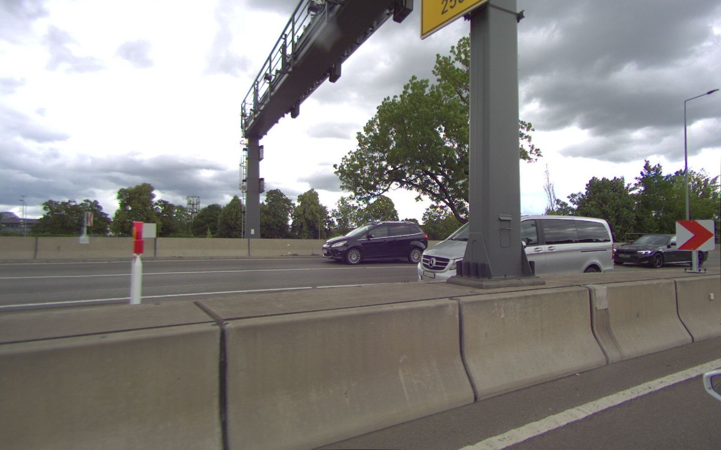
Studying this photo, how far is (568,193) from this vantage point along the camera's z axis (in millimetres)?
37146

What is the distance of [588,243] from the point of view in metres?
9.07

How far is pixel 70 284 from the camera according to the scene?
799 cm

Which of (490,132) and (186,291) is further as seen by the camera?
(186,291)

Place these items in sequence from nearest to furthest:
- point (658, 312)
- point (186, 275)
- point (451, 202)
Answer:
point (658, 312), point (186, 275), point (451, 202)

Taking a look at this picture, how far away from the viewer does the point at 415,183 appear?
28.8 m

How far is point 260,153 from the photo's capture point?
1679 cm

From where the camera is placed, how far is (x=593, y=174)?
1320 inches

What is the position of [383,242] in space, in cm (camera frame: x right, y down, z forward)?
(81, 55, 1474)

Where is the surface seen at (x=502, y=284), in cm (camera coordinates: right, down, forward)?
(155, 61, 412)

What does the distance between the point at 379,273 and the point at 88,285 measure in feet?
23.2

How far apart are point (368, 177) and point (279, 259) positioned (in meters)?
15.5

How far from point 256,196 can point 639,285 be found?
14.8 m

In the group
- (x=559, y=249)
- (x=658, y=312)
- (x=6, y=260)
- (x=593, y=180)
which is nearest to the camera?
(x=658, y=312)

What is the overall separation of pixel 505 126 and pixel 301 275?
7.21 m

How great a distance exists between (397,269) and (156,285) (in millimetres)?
6829

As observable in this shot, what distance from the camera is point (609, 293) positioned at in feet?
15.0

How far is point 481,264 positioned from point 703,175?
44575 millimetres

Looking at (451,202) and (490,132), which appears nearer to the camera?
(490,132)

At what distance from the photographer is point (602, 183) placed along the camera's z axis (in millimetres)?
32169

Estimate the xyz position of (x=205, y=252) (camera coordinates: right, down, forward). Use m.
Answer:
(-6.39, 0.98, 15.01)

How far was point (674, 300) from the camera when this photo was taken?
5.35 meters
